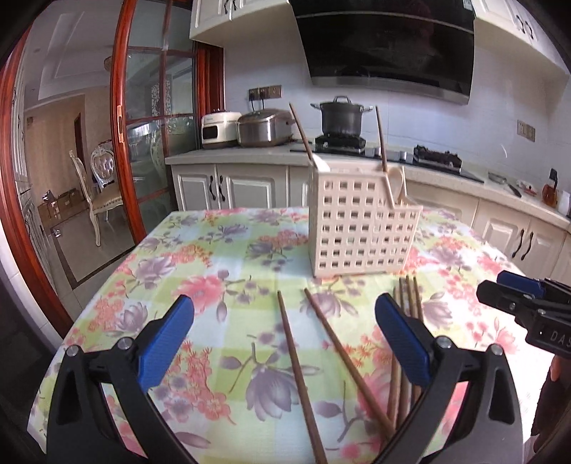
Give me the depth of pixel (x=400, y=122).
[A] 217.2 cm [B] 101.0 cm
[B]
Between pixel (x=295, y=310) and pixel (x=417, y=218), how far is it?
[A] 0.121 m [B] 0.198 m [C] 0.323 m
[B]
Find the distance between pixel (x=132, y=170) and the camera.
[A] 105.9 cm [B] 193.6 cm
[A]
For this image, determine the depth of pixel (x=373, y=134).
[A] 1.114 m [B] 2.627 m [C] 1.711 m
[A]
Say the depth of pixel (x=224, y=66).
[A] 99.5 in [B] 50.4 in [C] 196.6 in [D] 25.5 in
[B]
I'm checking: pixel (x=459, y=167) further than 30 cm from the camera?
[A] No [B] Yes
[B]
